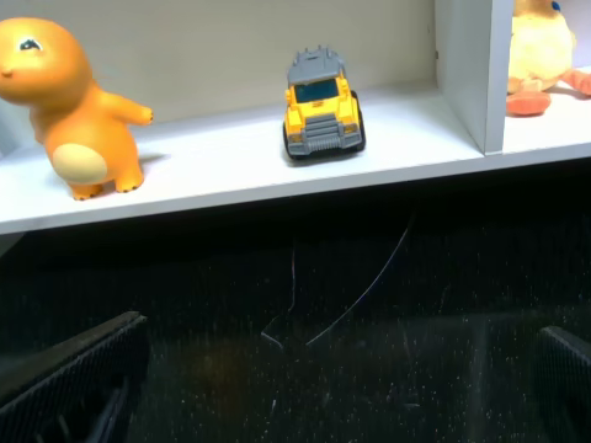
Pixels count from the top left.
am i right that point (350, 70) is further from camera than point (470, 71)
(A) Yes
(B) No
A
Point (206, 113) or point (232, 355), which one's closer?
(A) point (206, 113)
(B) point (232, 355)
B
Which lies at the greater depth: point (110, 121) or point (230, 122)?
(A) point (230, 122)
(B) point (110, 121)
A
